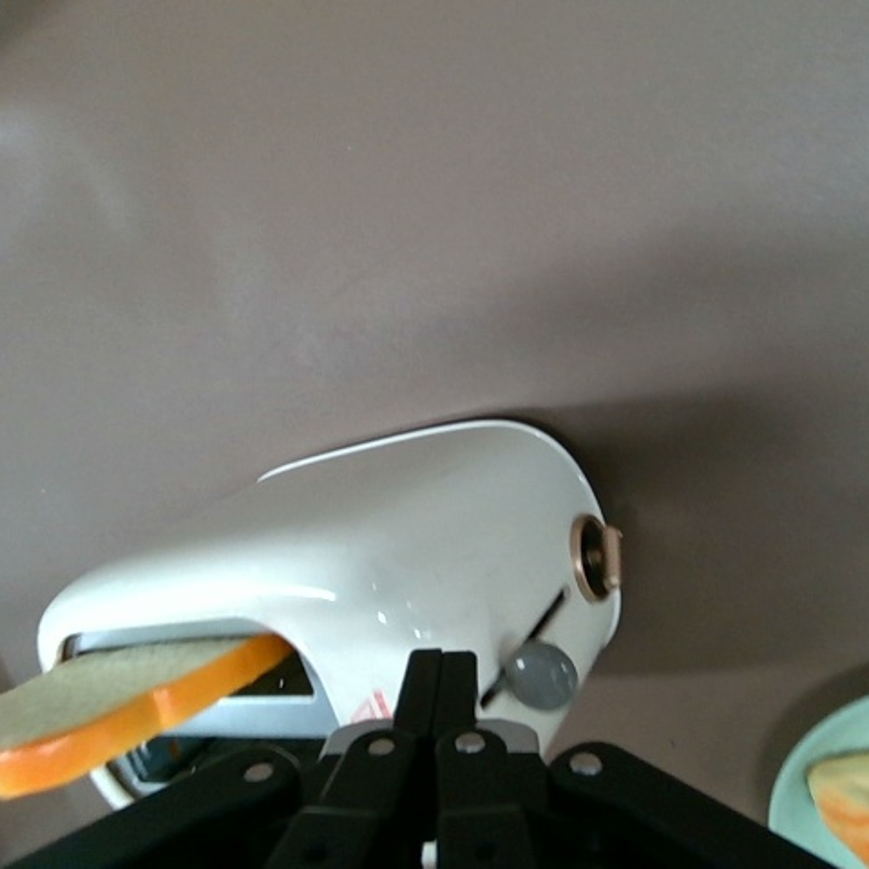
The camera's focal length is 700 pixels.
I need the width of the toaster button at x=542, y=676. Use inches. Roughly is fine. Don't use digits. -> one inch
